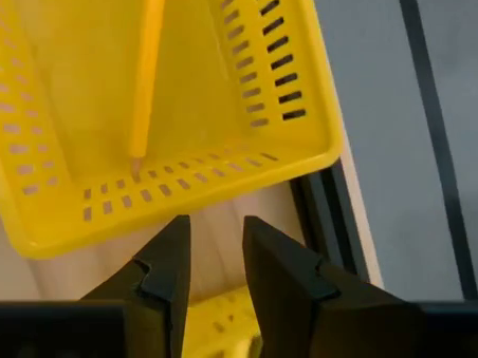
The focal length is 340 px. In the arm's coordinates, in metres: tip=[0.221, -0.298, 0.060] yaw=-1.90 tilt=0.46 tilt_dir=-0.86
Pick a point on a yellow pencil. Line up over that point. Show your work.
Yellow pencil: pixel (153, 0)
Where the gripper would land: (181, 211)
Error right in the image ≈ -0.019 m
Error up in the image ≈ 0.083 m
Image right, in the arm's axes = (cos(yaw), sin(yaw)) = (cos(-1.90), sin(-1.90)) = (-0.323, -0.946)
Image up, in the arm's axes = (-sin(yaw), cos(yaw)) = (0.946, -0.323)
Move = error right * image right + error up * image up = -0.019 * (-0.323, -0.946) + 0.083 * (0.946, -0.323) = (0.085, -0.009) m
Goal = tip + move = (0.221, -0.298) + (0.085, -0.009) = (0.306, -0.307) m
Distance to move = sqrt(0.085^2 + (-0.009)^2) = 0.085 m
Lined up to begin with (within 0.02 m)? 0.085 >= 0.02, so no
